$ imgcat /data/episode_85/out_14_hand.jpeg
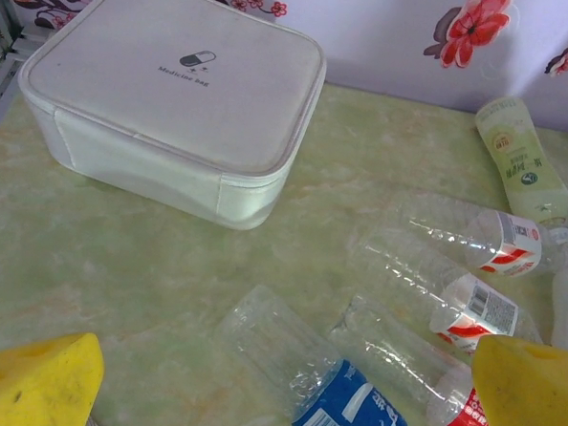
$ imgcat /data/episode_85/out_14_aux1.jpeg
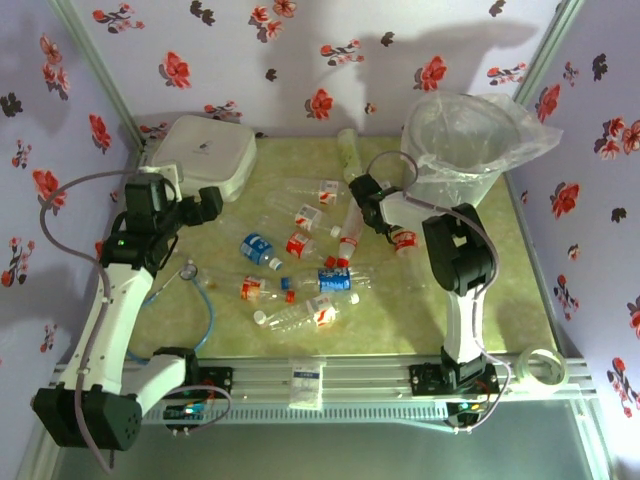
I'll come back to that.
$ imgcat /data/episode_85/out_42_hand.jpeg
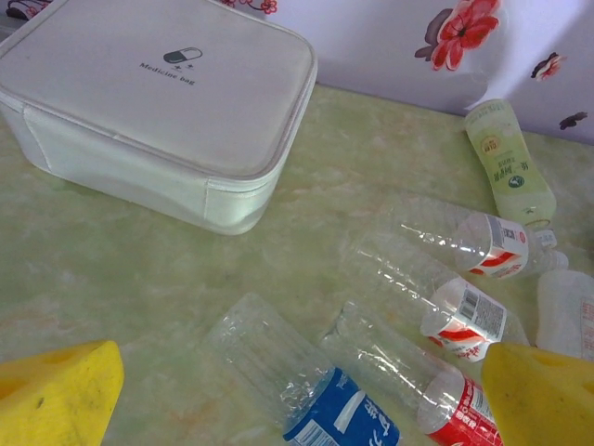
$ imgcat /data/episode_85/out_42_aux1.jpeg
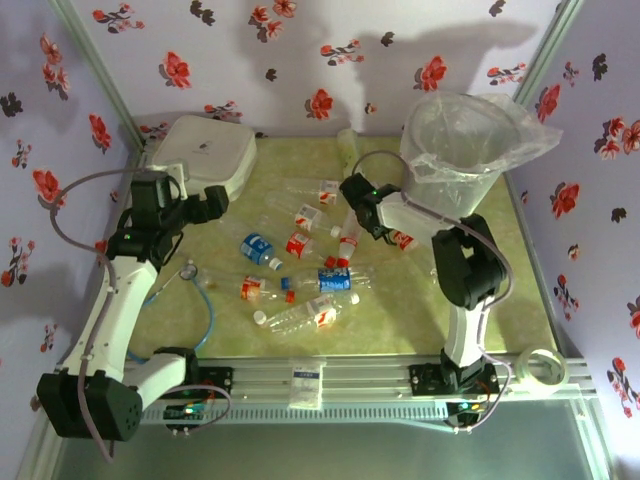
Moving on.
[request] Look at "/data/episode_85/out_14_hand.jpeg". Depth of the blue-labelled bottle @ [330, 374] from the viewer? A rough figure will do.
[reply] About 30 centimeters.
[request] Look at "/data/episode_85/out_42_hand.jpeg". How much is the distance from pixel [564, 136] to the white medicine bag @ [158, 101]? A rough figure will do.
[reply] About 69 centimeters.
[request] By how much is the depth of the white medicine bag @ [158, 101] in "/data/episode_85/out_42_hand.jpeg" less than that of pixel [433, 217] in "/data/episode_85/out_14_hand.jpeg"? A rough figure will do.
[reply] 8 centimeters.
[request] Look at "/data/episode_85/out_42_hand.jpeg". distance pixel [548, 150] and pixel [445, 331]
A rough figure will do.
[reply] About 44 centimeters.
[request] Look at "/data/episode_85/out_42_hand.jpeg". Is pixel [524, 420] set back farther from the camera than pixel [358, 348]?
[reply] No.
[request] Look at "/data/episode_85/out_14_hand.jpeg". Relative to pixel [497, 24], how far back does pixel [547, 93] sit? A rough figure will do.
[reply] About 9 centimeters.
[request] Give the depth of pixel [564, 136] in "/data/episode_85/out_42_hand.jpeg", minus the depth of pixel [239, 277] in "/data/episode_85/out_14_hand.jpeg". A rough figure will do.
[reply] 28 centimeters.
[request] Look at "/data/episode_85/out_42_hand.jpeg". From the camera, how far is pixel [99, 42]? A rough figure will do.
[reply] About 33 centimeters.
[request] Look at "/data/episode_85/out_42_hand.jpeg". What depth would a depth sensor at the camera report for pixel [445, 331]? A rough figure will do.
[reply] About 34 centimeters.
